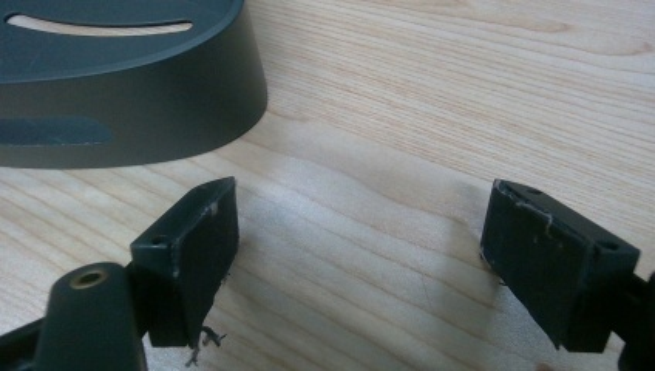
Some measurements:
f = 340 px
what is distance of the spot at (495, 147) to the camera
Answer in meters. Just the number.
0.119

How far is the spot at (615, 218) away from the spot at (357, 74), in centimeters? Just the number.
10.1

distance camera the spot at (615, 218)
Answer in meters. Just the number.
0.106

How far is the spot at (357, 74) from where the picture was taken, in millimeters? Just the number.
136

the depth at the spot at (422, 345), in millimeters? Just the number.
90

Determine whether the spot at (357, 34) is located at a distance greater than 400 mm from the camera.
no

